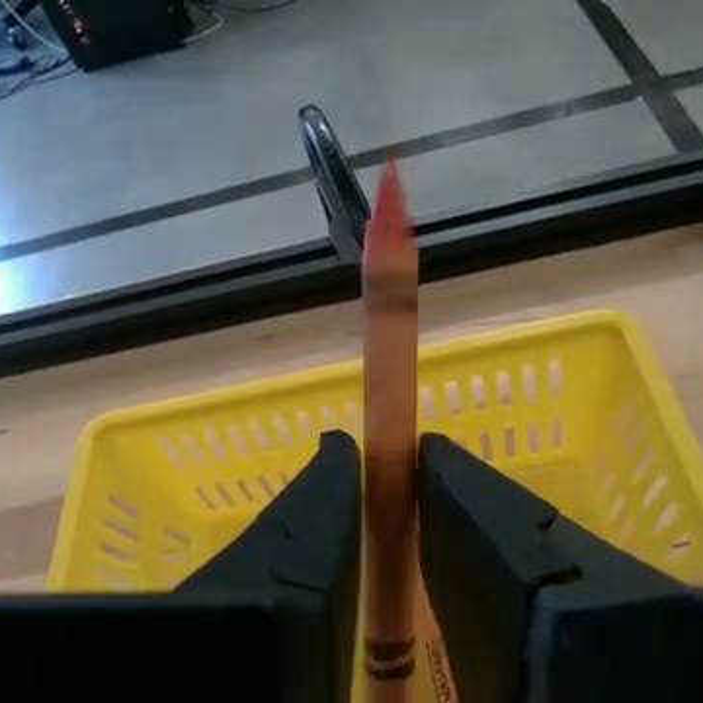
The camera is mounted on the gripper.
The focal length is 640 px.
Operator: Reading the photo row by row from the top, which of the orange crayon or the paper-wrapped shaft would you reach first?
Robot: the orange crayon
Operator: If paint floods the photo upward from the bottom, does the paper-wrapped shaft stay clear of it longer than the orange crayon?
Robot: no
